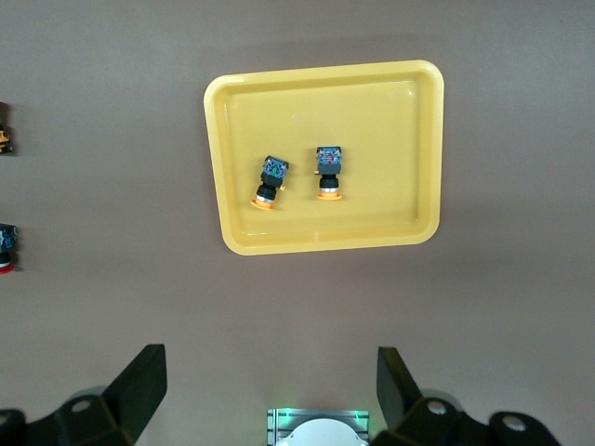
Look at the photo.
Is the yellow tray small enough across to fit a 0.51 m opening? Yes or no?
yes
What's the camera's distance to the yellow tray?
Its depth is about 0.536 m.
